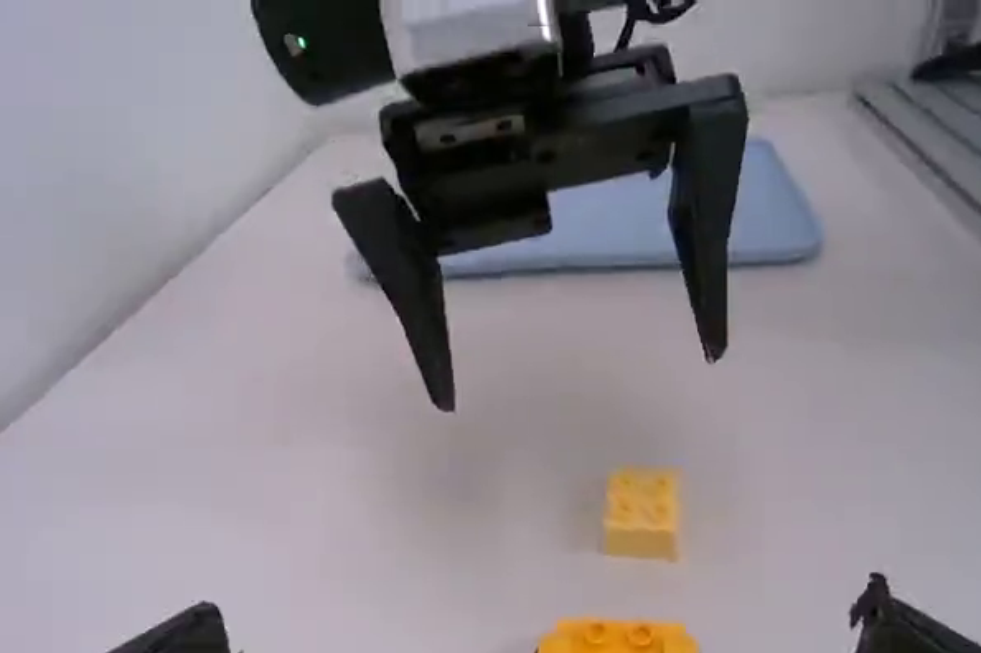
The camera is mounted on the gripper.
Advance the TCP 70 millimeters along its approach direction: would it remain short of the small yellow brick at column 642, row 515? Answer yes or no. yes
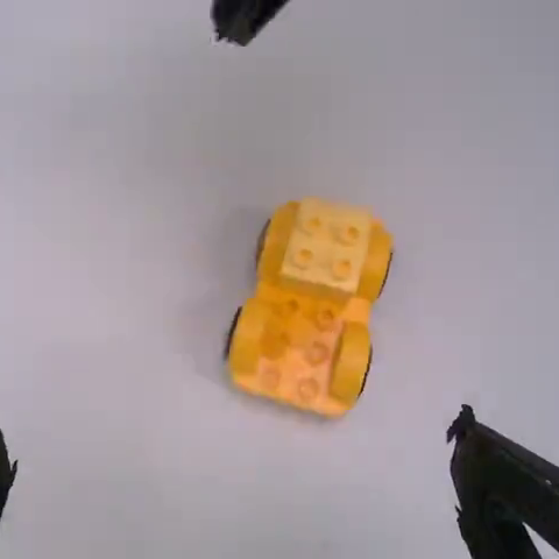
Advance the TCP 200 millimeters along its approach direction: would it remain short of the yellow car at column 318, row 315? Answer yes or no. no
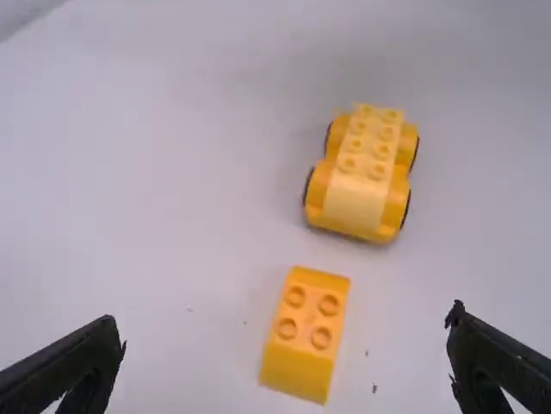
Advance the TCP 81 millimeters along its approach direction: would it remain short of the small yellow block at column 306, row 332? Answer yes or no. no
